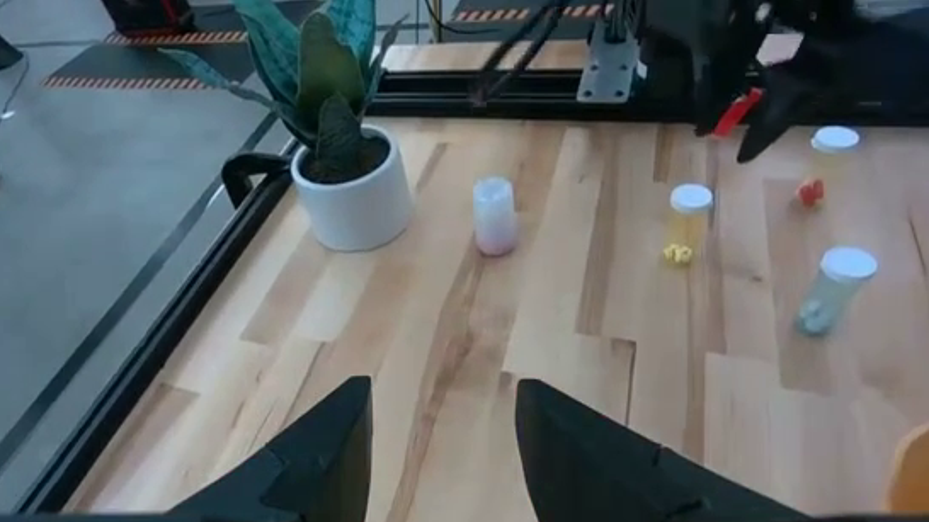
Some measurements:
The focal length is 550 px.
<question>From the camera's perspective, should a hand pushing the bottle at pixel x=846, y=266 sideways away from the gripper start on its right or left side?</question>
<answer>left</answer>
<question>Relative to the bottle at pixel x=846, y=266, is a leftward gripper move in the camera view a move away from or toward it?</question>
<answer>away from</answer>
